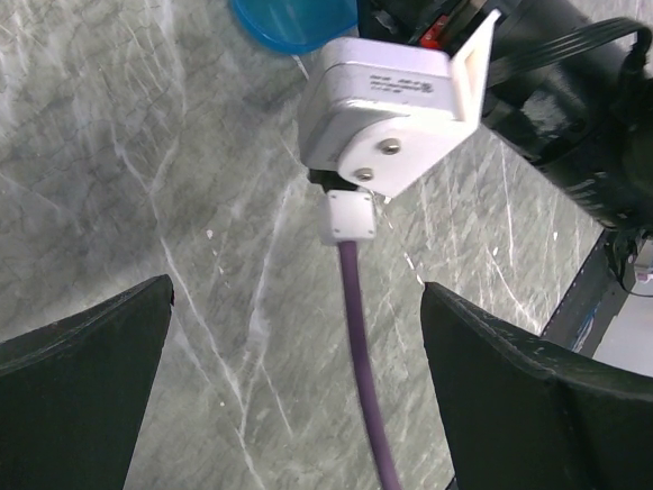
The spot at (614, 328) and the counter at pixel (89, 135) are 63.1 cm apart.
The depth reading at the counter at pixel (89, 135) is 18.5 cm.
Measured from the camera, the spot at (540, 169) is 20.2 cm away.
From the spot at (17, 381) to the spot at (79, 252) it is 13.2 cm.
